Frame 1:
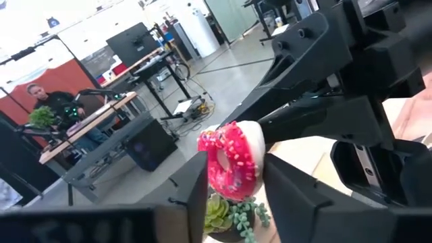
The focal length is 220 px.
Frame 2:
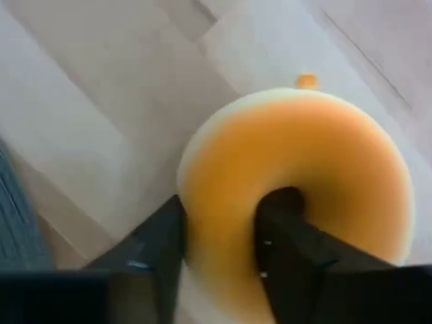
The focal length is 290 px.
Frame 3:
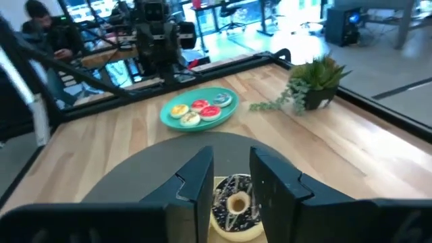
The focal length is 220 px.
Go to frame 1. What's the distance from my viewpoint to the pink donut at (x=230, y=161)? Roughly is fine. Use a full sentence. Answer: The pink donut at (x=230, y=161) lies at roughly 11 cm from the camera.
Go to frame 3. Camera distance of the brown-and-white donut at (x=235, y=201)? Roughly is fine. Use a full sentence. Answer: The distance between the lens and the brown-and-white donut at (x=235, y=201) is 27 cm.
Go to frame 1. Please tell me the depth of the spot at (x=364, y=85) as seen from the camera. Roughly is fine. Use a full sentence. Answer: Looking through the camera, the spot at (x=364, y=85) is about 12 cm away.
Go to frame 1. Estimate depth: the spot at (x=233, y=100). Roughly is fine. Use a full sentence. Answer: The camera sees the spot at (x=233, y=100) at a depth of 299 cm.
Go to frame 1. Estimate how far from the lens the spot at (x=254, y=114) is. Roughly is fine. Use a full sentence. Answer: The spot at (x=254, y=114) appears at a camera distance of 12 cm.
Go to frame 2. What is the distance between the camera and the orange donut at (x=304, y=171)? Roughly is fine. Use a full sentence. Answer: The z-distance from the camera to the orange donut at (x=304, y=171) is 9 cm.
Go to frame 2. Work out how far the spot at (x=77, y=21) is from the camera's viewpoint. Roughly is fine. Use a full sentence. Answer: The distance from the camera to the spot at (x=77, y=21) is 11 cm.
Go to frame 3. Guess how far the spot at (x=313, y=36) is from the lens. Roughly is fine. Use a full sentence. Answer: As far as I can tell, the spot at (x=313, y=36) is 381 cm from the camera.
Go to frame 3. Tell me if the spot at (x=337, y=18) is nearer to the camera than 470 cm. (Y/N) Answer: Y
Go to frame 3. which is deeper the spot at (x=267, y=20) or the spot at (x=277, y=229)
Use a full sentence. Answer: When the spot at (x=267, y=20) and the spot at (x=277, y=229) are compared by camera distance, the farther is the spot at (x=267, y=20).
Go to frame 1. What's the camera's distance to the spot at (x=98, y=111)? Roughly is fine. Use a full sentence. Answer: Along the camera's viewing axis, the spot at (x=98, y=111) is 253 cm out.
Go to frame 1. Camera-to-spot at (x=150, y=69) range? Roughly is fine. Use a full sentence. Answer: The photo places the spot at (x=150, y=69) at a depth of 295 cm.
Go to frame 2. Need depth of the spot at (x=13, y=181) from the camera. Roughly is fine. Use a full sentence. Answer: The scene depth at the spot at (x=13, y=181) is 10 cm.
